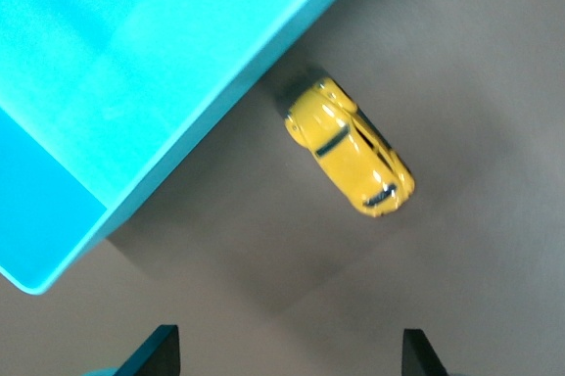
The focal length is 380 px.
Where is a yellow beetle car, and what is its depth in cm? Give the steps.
Pixel: (324, 120)
Opposite edges: (293, 86), (399, 205)
Apparent span = √((399 − 293)² + (205 − 86)²) = 159 px
Physical span ≈ 11.6 cm
Depth = focal length × physical span ÷ apparent span = 380 × 11.6 ÷ 159 = 27.7 cm
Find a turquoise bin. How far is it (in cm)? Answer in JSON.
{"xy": [117, 54], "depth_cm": 28.6}
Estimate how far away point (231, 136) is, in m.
0.295
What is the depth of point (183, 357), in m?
0.395
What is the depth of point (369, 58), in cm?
25.8
